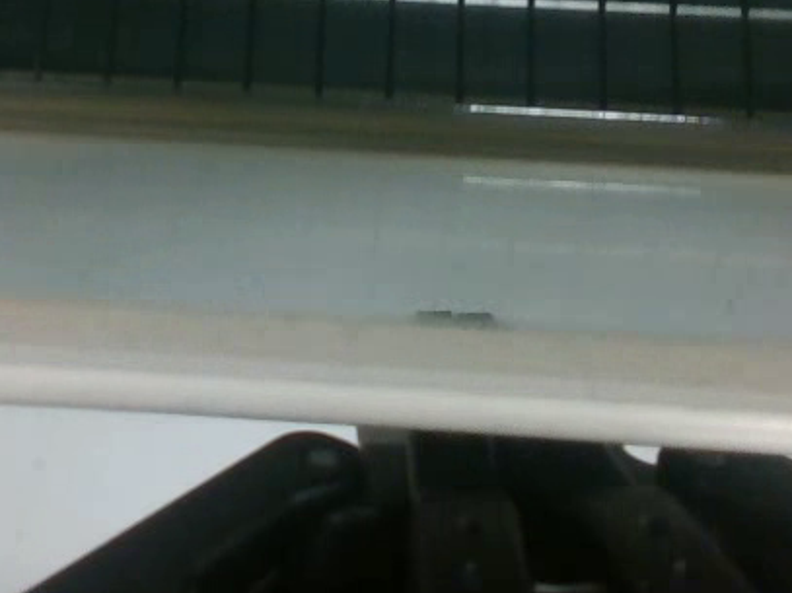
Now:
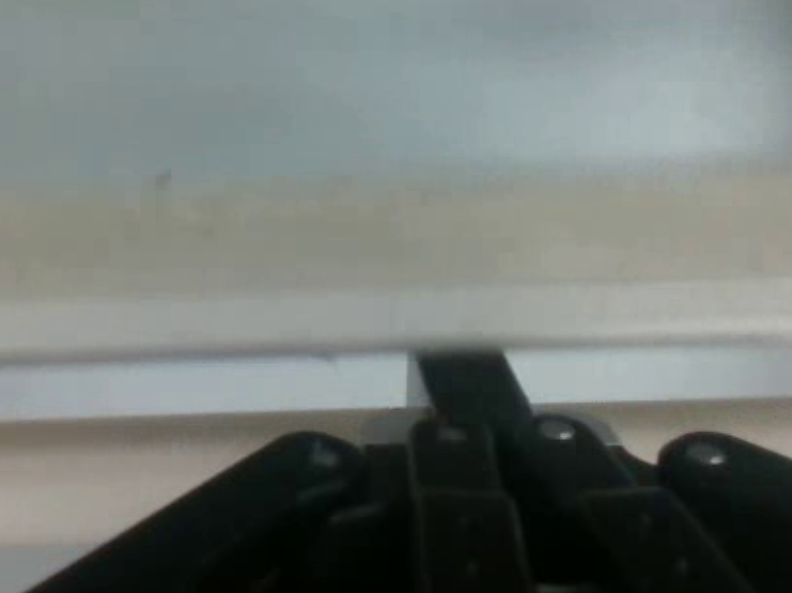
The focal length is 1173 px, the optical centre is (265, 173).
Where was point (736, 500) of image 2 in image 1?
on the gripper
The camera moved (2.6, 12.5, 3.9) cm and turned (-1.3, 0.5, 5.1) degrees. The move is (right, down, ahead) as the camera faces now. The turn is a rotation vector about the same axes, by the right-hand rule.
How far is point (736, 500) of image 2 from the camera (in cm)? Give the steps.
Same point in image 1: it moves with the camera, so can't triangulate
Depth ≈ 12.2 cm
